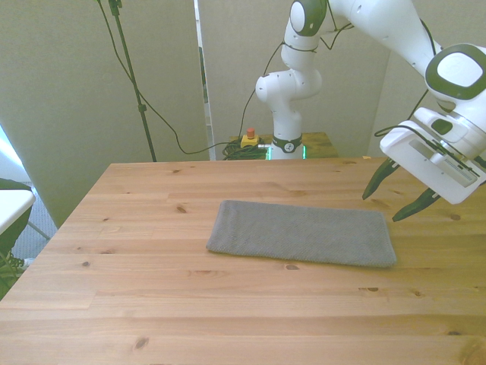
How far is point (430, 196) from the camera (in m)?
0.586
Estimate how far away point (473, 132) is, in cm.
49.3
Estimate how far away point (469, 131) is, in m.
0.495
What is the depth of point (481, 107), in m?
0.490
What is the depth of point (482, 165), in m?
0.551
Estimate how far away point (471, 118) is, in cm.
49.5
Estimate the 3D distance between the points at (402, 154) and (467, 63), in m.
0.177
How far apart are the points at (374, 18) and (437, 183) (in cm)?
36.6
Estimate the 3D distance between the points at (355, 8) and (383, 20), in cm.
7.4
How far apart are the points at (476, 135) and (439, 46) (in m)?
0.259
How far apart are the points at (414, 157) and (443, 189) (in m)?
0.091
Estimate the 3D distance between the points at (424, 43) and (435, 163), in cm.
28.9
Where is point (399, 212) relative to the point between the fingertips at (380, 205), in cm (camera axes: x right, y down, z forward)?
4.0, 1.5, 0.0
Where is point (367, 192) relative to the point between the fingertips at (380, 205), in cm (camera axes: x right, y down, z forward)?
-3.6, -2.8, -1.6
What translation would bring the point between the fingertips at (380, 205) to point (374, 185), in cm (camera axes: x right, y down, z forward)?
-2.6, -4.4, -3.0
